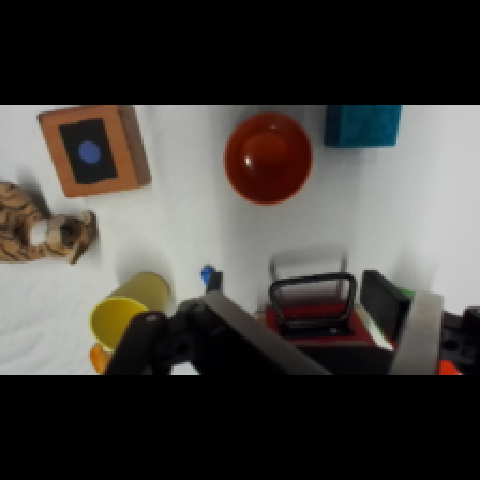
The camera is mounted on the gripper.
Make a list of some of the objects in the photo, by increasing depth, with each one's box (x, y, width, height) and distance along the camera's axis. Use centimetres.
- small blue object: [326, 105, 77, 43]; 24.0 cm
- wooden box: [39, 105, 111, 92]; 26.6 cm
- small blue object: [79, 141, 22, 24]; 26.7 cm
- orange bowl: [225, 114, 88, 92]; 29.4 cm
- tiger plush toy: [0, 182, 94, 82]; 30.0 cm
- yellow cup: [90, 272, 79, 79]; 31.5 cm
- small blue object: [201, 266, 15, 21]; 33.7 cm
- orange object: [90, 345, 21, 30]; 39.1 cm

